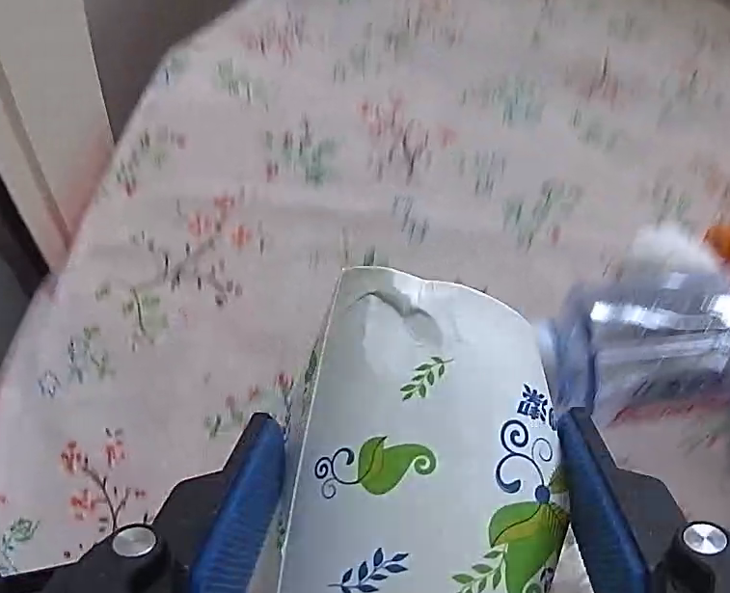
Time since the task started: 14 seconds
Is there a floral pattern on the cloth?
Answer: Yes, there is.
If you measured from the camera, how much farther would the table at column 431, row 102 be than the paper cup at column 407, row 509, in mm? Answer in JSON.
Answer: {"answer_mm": 222}
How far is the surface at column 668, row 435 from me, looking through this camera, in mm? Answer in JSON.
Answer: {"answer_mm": 238}
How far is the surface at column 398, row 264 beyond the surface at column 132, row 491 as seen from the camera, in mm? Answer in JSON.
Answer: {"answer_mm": 60}
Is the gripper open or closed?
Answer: The gripper is partly open, with its jaws around a white printed paper object.
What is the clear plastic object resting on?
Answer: The clear plastic object is on the floral cloth.
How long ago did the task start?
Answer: 14 seconds ago
